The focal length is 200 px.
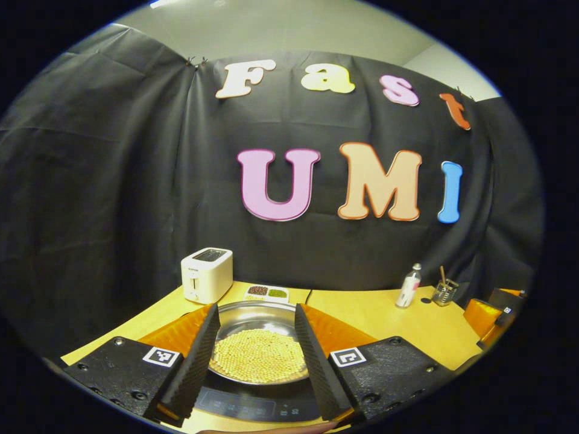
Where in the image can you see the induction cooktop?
(248, 405)

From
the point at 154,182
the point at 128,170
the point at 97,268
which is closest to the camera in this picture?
the point at 97,268

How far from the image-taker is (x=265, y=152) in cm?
67.6

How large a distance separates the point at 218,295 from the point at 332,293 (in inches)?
16.42

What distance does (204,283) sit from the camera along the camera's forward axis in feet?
1.60

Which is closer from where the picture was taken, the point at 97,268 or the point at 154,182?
the point at 97,268

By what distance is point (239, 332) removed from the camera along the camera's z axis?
34.6cm

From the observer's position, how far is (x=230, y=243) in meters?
0.73

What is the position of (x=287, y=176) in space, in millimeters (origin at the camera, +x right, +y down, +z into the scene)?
(-5, -163, 679)

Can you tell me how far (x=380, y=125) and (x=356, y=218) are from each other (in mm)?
418

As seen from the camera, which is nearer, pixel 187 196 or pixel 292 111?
pixel 292 111

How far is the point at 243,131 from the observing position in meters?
0.68

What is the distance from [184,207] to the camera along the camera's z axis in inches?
27.66

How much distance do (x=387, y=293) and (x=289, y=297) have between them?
0.41 m

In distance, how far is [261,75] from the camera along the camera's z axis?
0.65 meters

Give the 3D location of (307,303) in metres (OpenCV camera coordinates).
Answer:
(0.071, 0.331, 0.594)

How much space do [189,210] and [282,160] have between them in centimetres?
43.8

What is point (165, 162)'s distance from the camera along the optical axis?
660 mm
